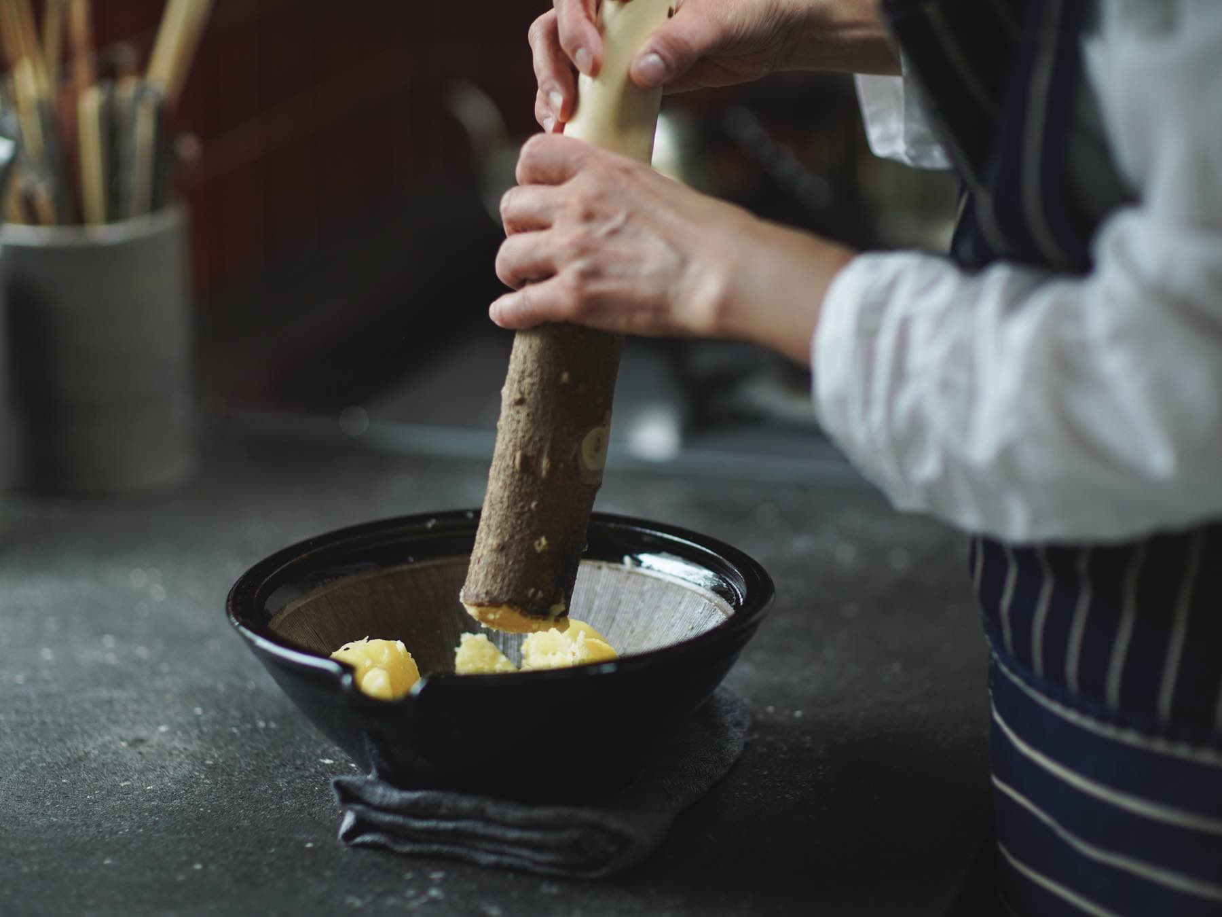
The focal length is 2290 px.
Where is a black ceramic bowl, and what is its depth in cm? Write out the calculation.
Location: (501, 713)
Edges: (248, 643), (736, 651)
Size in the image = √((736 - 248)² + (651 - 643)²) = 488 px
Physical size ≈ 21.9 cm
Distance = focal length × physical size / size in the image = 2290 × 21.9 / 488 = 102.8 cm
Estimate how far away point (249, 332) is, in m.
1.919
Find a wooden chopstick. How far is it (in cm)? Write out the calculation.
Location: (94, 153)
Edges: (93, 85), (94, 225)
Size in the image = √((94 - 93)² + (225 - 85)²) = 140 px
Physical size ≈ 9.0 cm
Distance = focal length × physical size / size in the image = 2290 × 9.0 / 140 = 147.2 cm
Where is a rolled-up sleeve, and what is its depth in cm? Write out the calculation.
Location: (898, 122)
Edges: (864, 76), (931, 168)
Size in the image = √((931 - 864)² + (168 - 76)²) = 114 px
Physical size ≈ 6.0 cm
Distance = focal length × physical size / size in the image = 2290 × 6.0 / 114 = 120.5 cm
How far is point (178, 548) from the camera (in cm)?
144.0
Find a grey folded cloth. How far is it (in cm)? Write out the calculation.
Location: (551, 824)
Edges: (346, 843), (738, 754)
Size in the image = √((738 - 346)² + (843 - 754)²) = 402 px
Physical size ≈ 17.9 cm
Distance = focal length × physical size / size in the image = 2290 × 17.9 / 402 = 102.0 cm
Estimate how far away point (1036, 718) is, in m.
0.982
